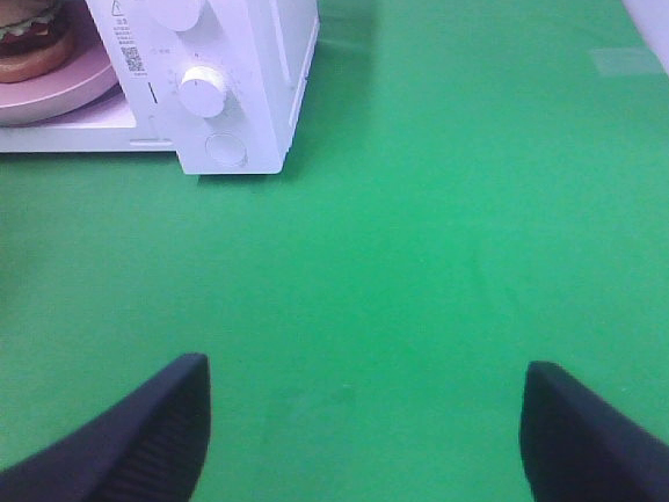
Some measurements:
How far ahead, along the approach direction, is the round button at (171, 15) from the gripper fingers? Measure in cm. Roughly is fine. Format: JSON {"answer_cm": 34}
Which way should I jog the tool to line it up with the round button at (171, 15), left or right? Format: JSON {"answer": "left"}
